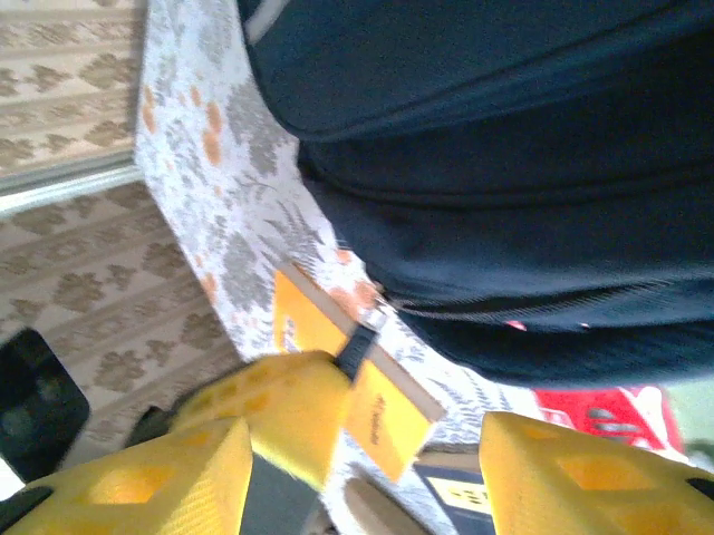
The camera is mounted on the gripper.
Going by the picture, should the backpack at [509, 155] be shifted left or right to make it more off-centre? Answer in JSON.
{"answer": "right"}
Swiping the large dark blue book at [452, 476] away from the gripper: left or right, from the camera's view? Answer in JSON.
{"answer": "right"}
